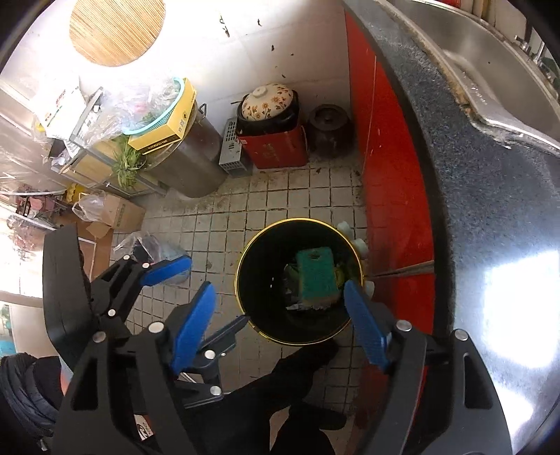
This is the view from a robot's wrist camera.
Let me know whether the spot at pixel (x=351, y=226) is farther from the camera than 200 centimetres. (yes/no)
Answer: no
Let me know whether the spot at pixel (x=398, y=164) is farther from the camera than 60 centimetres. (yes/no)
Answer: no
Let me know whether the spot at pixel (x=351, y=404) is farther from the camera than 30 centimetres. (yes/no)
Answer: yes
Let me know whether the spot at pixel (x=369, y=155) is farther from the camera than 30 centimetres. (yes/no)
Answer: yes
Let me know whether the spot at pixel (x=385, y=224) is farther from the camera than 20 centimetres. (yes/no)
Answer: yes
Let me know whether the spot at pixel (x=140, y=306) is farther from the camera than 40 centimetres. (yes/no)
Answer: yes
